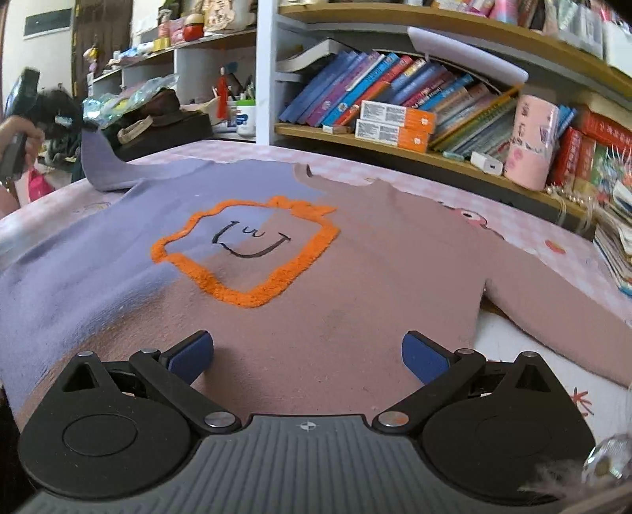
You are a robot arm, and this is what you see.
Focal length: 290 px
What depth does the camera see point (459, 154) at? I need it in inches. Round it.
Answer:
20 inches
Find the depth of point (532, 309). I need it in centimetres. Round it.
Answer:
19 centimetres
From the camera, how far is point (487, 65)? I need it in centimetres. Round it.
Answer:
34 centimetres
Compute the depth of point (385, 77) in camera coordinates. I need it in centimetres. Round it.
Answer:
51 centimetres
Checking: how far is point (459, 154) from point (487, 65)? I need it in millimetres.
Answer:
198 millimetres
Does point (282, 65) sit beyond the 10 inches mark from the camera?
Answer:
yes
